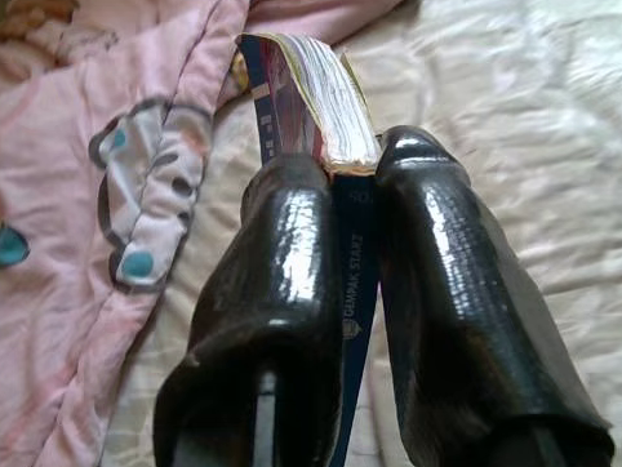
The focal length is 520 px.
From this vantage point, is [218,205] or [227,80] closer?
[218,205]

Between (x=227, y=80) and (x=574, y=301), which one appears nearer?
(x=574, y=301)

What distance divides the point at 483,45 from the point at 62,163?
0.455 m

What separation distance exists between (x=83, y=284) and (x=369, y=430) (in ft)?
0.805

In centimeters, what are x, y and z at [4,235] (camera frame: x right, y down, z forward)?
(-24.6, 0.2, 42.2)

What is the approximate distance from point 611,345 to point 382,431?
0.158m

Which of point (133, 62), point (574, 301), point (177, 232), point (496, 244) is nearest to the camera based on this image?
point (496, 244)

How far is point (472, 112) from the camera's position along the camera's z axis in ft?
1.631

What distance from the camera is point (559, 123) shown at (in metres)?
0.464

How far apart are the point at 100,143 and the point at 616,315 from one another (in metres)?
0.444

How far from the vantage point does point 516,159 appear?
0.443 metres

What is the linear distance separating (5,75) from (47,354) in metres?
0.483

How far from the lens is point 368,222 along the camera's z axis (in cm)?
8.4

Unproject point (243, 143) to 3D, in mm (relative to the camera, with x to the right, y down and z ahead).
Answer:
(-69, -90, 520)

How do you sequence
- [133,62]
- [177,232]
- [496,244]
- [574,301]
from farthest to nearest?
[133,62], [177,232], [574,301], [496,244]

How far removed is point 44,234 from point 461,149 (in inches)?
14.34

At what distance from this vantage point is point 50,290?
15.71 inches

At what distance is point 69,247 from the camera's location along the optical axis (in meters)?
0.422

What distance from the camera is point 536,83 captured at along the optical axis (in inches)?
20.12

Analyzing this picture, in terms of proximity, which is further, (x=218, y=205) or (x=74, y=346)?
(x=218, y=205)

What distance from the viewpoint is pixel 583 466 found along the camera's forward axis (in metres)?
0.065

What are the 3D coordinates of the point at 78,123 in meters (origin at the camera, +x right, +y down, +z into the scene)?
(-0.218, -0.103, 0.492)

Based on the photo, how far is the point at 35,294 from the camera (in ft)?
1.302
